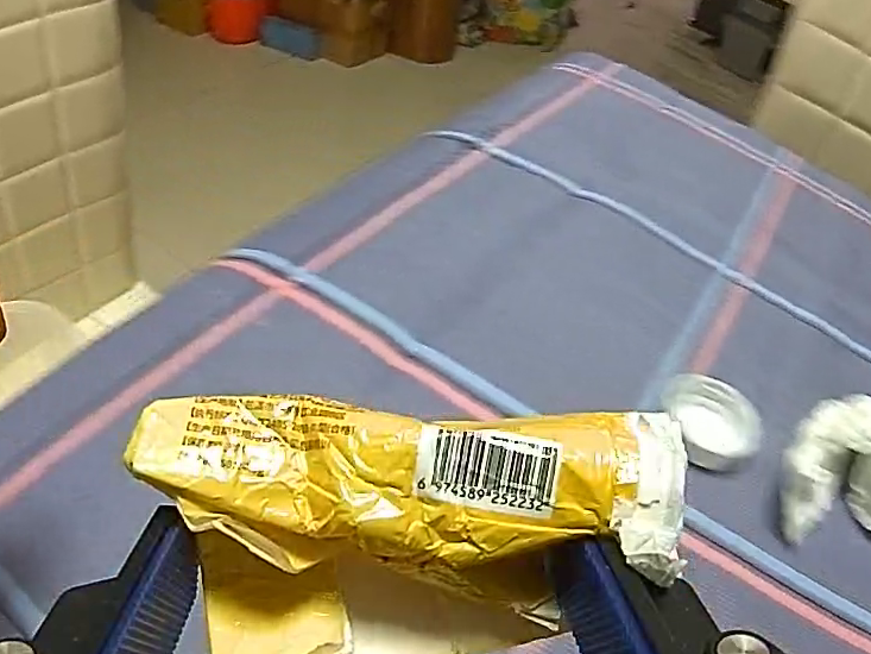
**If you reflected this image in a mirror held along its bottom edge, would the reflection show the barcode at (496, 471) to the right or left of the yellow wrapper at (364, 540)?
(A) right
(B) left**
(A) right

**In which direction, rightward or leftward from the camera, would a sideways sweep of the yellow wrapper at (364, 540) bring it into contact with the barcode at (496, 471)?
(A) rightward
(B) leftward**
(A) rightward

